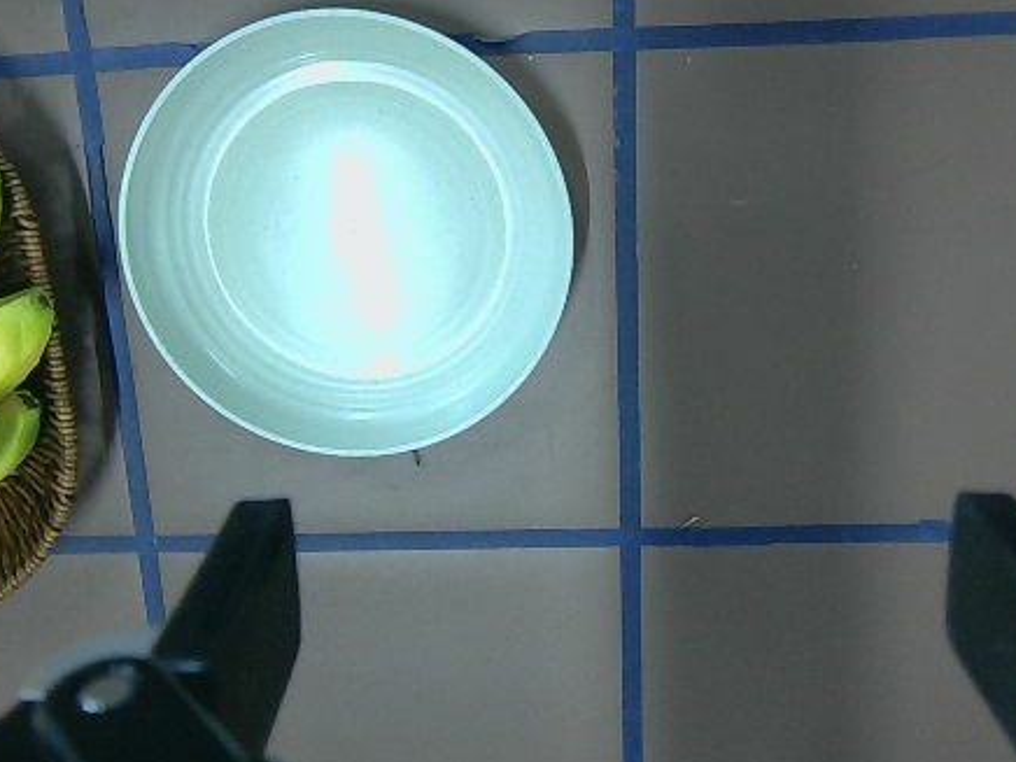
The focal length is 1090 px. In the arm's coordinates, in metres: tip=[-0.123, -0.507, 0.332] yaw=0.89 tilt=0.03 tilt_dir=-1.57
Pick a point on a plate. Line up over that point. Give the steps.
Plate: pixel (348, 231)
Where the gripper would land: (604, 173)
Gap right in the picture ≈ -0.113 m
Gap up in the picture ≈ -0.024 m
Picture right, in the arm's axes = (cos(yaw), sin(yaw)) = (cos(0.89), sin(0.89)) = (0.629, 0.777)
Picture up, in the arm's axes = (-sin(yaw), cos(yaw)) = (-0.777, 0.629)
Move = gap right × picture right + gap up × picture up = -0.113 × (0.629, 0.777) + (-0.024) × (-0.777, 0.629) = (-0.052, -0.103) m
Goal = tip + move = (-0.123, -0.507) + (-0.052, -0.103) = (-0.175, -0.610) m
Distance to move = √((-0.052)² + (-0.103)²) = 0.115 m
Lined up to begin with (within 0.02 m)? 0.115 ≥ 0.02, so no
